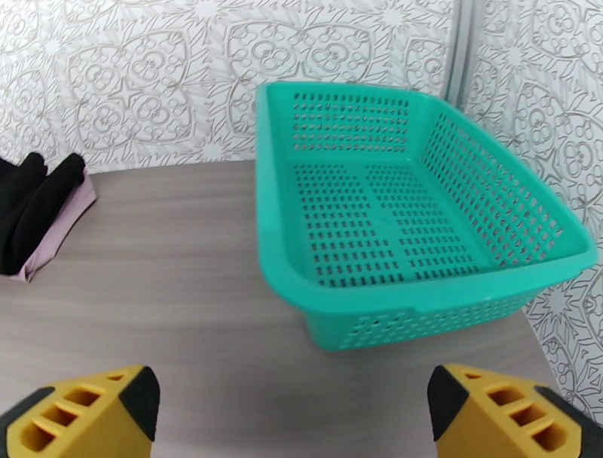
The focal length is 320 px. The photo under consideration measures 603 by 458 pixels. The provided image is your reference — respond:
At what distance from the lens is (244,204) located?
345 mm

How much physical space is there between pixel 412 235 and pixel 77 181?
39.4 cm

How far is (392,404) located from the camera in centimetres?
18.2

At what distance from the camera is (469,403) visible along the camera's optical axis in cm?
6.6

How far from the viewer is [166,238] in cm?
29.7

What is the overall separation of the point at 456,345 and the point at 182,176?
1.189ft

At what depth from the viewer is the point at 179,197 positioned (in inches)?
13.78

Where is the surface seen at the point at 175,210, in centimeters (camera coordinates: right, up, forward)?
(-13.6, 2.5, 33.1)

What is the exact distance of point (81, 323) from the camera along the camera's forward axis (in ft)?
0.69

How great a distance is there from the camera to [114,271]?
10.14 inches

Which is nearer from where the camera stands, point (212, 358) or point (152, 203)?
point (212, 358)

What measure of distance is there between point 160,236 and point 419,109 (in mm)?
377

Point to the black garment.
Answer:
(26, 203)

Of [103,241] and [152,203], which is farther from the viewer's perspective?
[152,203]

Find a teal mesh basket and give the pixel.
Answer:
[275,249]

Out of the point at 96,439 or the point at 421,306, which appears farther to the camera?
the point at 421,306

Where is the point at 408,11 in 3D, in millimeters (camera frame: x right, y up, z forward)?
(151, 306, 332)

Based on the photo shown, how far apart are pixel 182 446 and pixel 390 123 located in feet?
1.42

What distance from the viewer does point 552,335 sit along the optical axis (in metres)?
0.24
